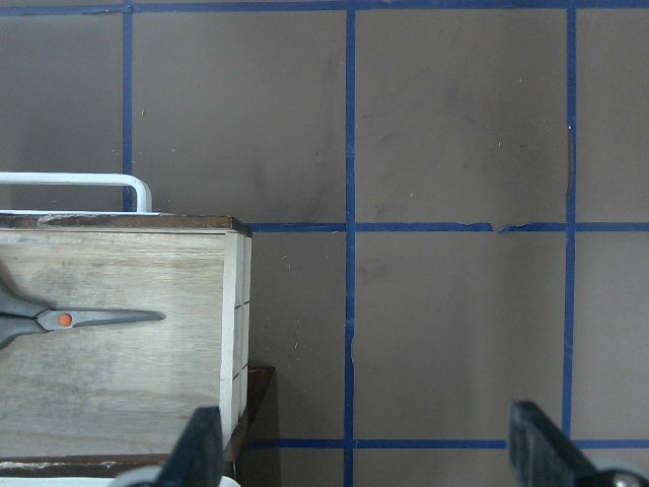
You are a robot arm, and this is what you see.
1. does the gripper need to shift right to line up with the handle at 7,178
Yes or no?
No
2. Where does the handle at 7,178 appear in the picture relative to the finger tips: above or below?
Above
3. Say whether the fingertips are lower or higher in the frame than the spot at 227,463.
Higher
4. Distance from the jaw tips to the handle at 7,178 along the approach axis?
22.2cm
